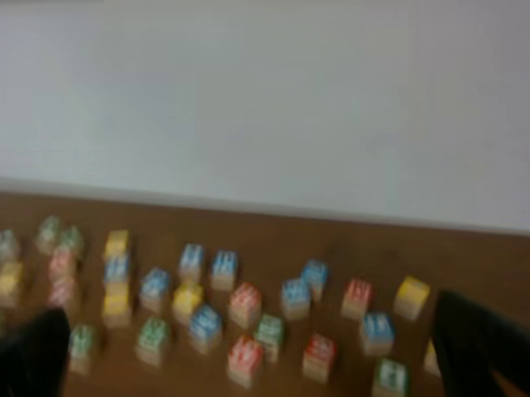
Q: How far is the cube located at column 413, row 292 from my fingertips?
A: 436 mm.
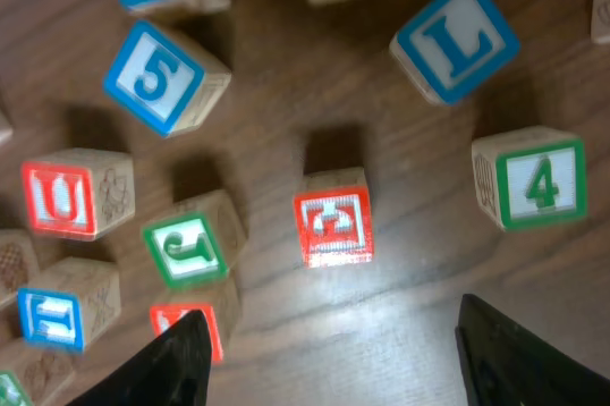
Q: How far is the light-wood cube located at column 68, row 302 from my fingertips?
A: 138 mm.
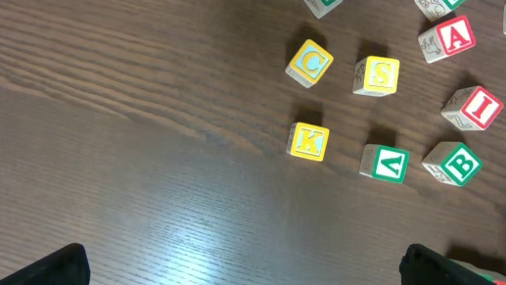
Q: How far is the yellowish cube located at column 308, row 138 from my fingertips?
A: 204 mm.
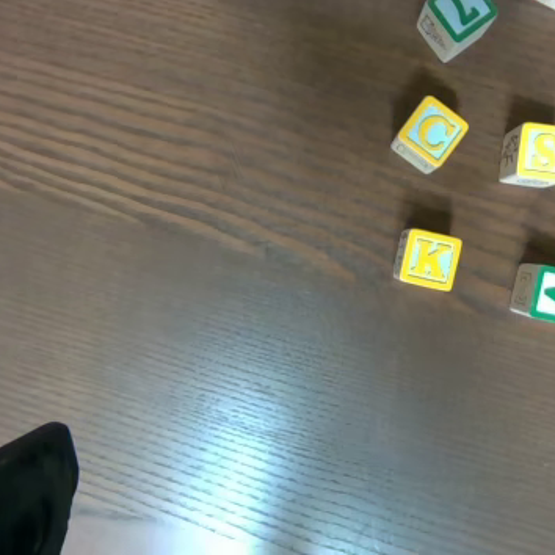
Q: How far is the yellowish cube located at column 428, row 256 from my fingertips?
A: 204 mm.
